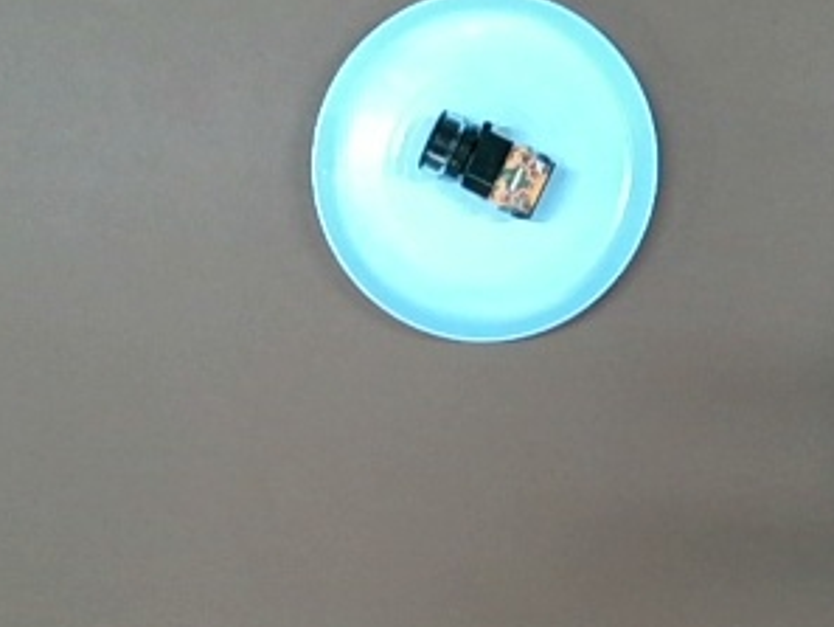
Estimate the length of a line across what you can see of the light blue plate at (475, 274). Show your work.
Physical span ≈ 18.4 cm
Edges: (313, 165), (655, 165)
Apparent span = 655 - 313 = 342 px
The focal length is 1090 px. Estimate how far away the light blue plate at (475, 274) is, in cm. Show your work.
Depth = focal length * physical span / apparent span = 1090 * 18.4 / 342 = 58.6 cm
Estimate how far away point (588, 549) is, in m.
0.63
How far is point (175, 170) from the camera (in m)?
0.61
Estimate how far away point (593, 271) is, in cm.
59.4
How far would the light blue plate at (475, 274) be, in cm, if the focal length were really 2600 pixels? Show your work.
Depth = focal length * physical span / apparent span = 2600 * 18.4 / 342 = 139.9 cm
